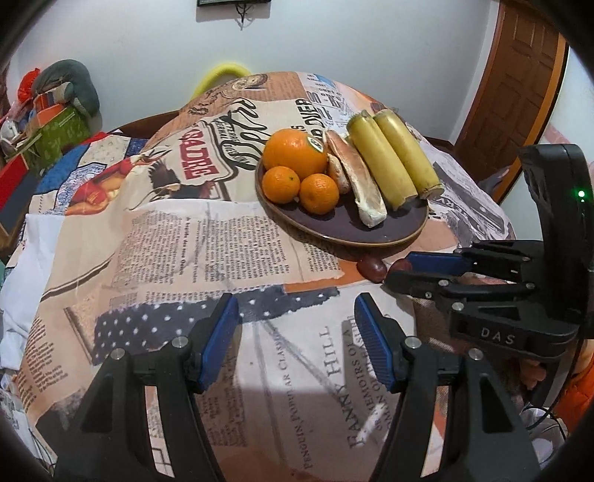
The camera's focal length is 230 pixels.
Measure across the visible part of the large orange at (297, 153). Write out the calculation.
Actual span ≈ 6.2 cm
Edges: (265, 144), (327, 163)
Span in the image = √((327 − 265)² + (163 − 144)²) = 65 px
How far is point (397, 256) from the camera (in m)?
0.19
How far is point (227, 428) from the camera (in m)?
0.09
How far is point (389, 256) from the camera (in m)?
0.19
